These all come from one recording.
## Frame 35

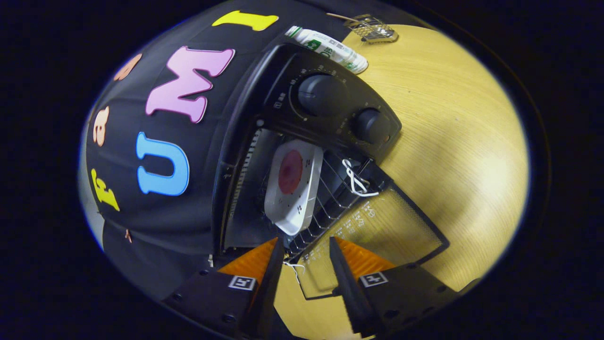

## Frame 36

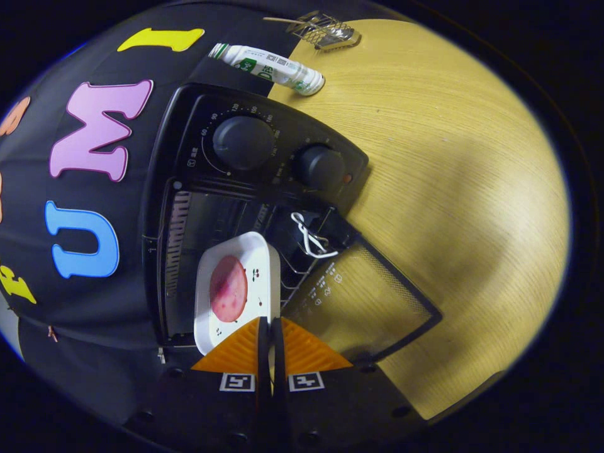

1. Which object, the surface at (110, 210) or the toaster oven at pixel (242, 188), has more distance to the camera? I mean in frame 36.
The surface at (110, 210) is deeper.
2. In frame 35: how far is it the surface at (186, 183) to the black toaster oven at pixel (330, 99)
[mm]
My estimate is 735 mm.
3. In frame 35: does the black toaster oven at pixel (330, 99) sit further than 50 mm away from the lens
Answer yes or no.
yes
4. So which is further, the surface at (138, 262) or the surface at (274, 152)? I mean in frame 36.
The surface at (138, 262) lies farther out.
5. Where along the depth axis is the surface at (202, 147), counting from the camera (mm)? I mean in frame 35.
Somewhere near 513 mm.
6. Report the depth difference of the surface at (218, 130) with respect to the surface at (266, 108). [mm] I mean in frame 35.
The surface at (218, 130) is farther by 419 mm.
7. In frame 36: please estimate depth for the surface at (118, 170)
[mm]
Approximately 395 mm.
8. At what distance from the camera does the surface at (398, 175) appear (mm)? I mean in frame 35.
I'd estimate 183 mm.
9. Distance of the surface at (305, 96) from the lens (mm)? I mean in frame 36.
The camera is 308 mm from the surface at (305, 96).
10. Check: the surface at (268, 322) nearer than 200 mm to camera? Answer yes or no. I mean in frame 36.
yes
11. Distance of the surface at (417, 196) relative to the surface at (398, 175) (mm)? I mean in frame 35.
About 45 mm, straight-line.
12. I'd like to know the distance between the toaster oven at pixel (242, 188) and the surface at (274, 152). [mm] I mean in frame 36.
Best guess: 34 mm.
